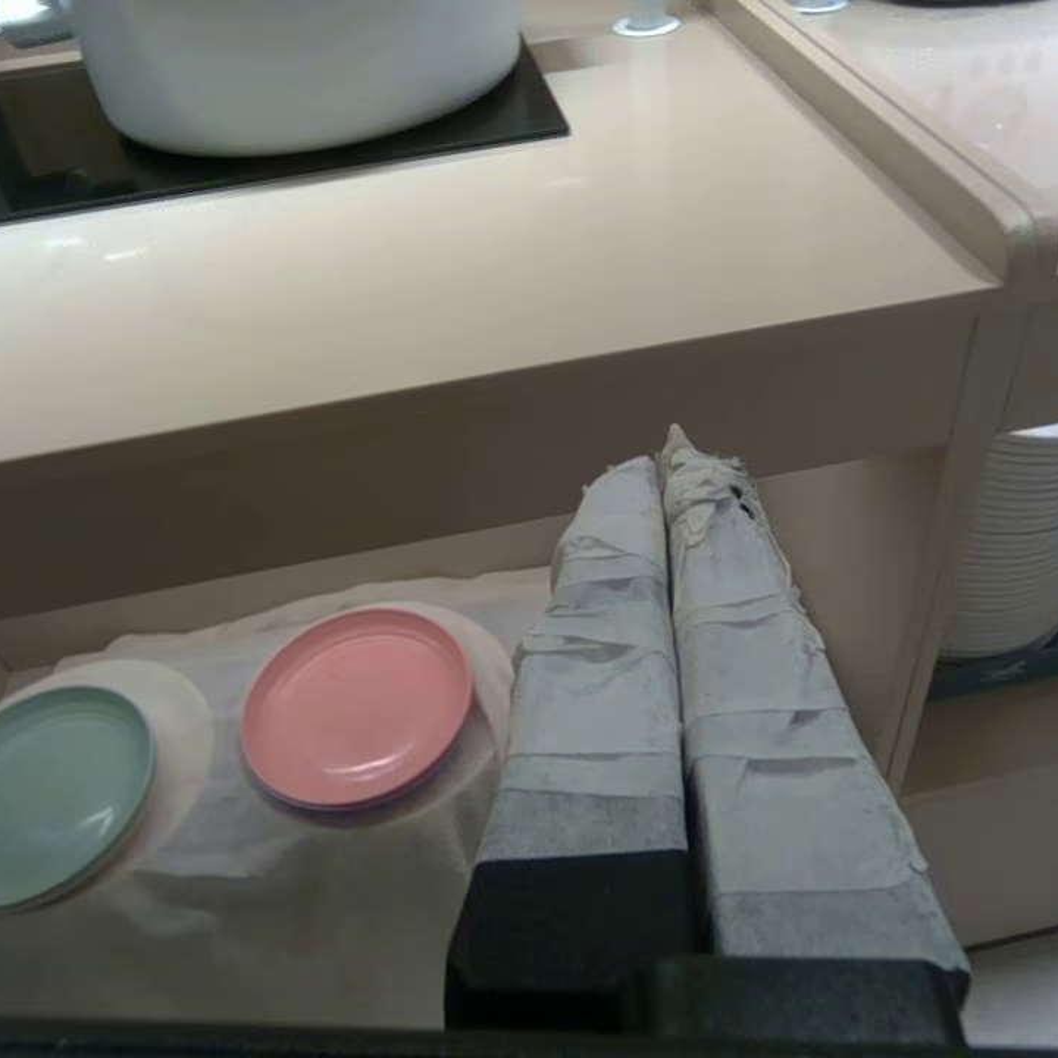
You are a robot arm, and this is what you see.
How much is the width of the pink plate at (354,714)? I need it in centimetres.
Probably around 19.3cm.
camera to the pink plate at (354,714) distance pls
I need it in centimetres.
Roughly 79.9cm.
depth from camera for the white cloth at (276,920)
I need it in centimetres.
Roughly 73.1cm.
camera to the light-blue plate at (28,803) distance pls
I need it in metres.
0.763m or so.
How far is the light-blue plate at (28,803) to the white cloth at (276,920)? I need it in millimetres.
About 230mm.
